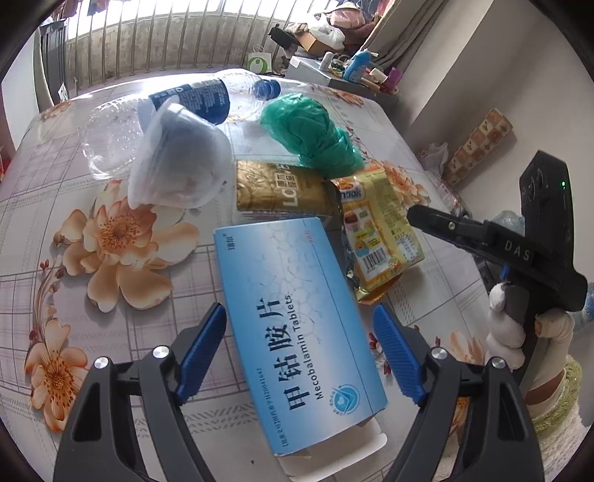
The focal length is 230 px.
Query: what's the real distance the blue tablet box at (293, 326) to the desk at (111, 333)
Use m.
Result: 0.119
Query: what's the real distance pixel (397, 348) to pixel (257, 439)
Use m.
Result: 0.098
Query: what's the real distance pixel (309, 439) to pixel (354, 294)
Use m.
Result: 0.114
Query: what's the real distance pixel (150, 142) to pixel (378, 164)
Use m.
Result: 0.286
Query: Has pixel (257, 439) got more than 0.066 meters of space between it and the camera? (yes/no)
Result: yes
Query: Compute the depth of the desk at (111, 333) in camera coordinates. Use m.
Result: 0.102
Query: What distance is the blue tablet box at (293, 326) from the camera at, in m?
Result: 0.114
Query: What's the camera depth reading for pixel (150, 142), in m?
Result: 0.099
